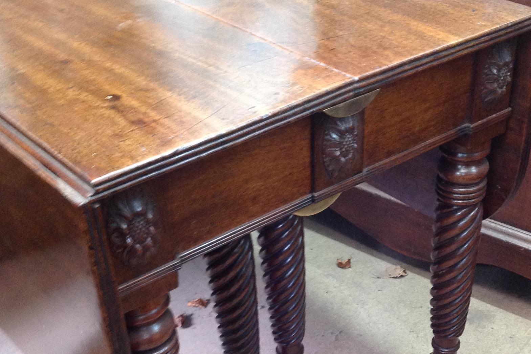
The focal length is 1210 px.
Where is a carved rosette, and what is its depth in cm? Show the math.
Position in the image: (133, 229)
Edge pixels: (131, 193), (136, 266)
Size in the image = √((136 − 131)² + (266 − 193)²) = 73 px
Physical size ≈ 9.3 cm
Depth = focal length × physical size / size in the image = 1210 × 9.3 / 73 = 154.2 cm
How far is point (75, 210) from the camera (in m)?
1.448
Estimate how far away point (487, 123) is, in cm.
196.1
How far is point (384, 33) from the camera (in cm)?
179.4
